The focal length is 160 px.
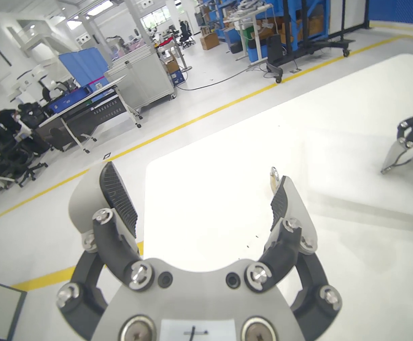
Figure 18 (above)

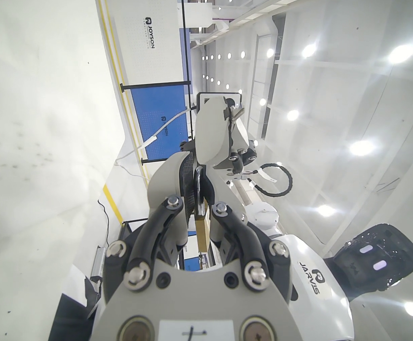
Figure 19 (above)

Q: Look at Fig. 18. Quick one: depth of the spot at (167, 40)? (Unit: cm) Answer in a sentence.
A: I'd say 346 cm.
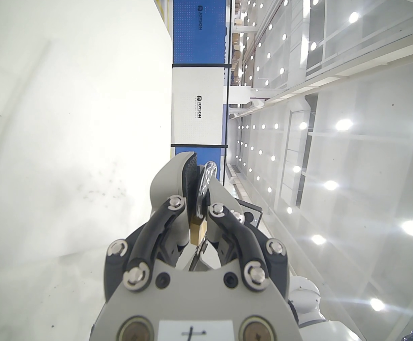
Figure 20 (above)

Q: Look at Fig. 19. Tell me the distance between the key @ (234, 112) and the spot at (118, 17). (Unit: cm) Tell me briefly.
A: Approximately 303 cm.
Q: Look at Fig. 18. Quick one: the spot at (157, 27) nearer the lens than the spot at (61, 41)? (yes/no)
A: no
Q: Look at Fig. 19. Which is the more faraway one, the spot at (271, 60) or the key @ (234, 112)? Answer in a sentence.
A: The spot at (271, 60) lies farther out.
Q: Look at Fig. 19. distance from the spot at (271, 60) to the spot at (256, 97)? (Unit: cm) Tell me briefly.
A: Somewhere around 116 cm.
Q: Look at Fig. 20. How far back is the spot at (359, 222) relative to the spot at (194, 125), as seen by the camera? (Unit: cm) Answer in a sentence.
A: I'd say 46 cm.
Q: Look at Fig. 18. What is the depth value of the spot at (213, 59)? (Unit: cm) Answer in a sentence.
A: The camera is 366 cm from the spot at (213, 59).
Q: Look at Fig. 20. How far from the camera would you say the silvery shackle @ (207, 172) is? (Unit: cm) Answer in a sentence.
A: It's roughly 12 cm from the lens.
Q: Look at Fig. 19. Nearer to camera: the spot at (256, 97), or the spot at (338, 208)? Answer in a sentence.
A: The closer one is the spot at (338, 208).
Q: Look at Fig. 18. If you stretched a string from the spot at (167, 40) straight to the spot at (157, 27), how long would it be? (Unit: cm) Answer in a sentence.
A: I'd say 254 cm.
